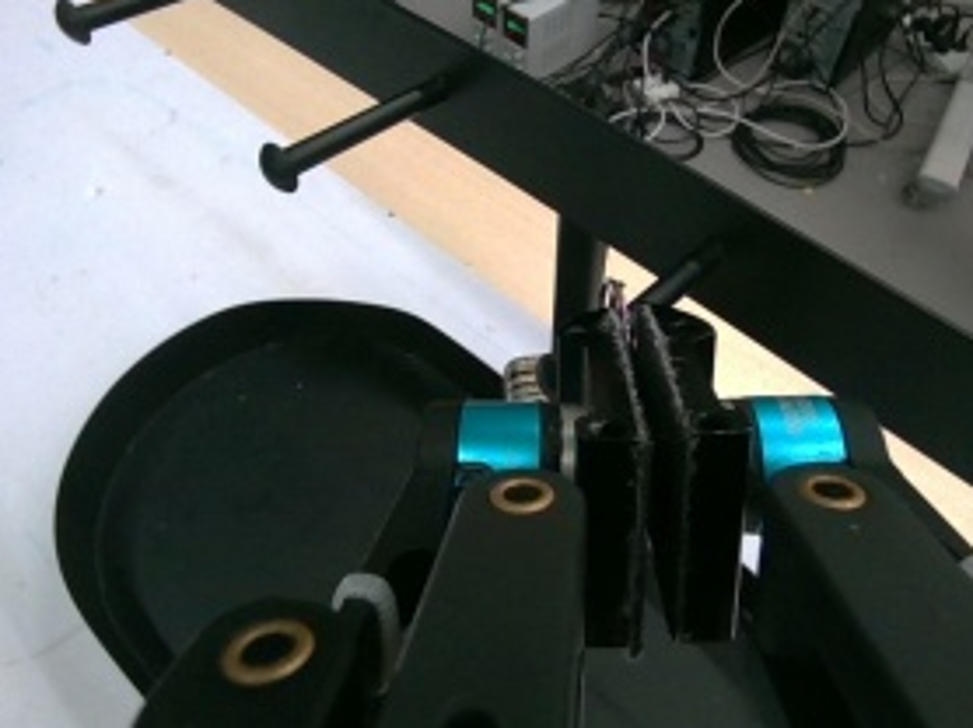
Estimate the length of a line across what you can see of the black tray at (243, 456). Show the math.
Actual span ≈ 15.0 cm
Edges: (100, 638), (373, 309)
Span in the image = sqrt((373 - 100)^2 + (638 - 309)^2) = 428 px
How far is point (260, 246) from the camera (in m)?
0.37
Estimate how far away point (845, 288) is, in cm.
11.9
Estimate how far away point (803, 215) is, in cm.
142.5
